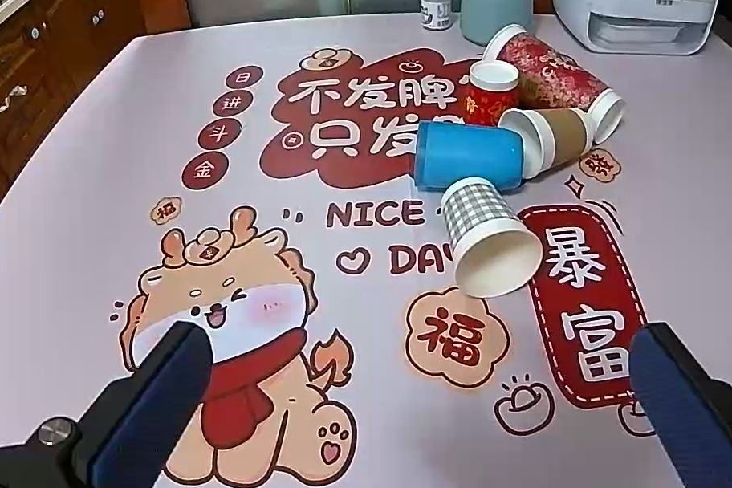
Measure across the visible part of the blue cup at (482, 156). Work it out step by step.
Actual size ~ 10.1 cm
Endpoints: (415, 156), (522, 156)
Apparent size = 522 - 415 = 107 px
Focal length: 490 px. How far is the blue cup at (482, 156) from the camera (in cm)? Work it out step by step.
Depth = focal length * actual size / apparent size = 490 * 10.1 / 107 = 46.3 cm
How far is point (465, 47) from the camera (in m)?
0.72
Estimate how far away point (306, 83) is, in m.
0.66
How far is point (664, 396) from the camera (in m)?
0.09
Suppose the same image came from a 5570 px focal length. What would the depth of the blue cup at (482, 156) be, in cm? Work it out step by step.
Depth = focal length * actual size / apparent size = 5570 * 10.1 / 107 = 525.8 cm
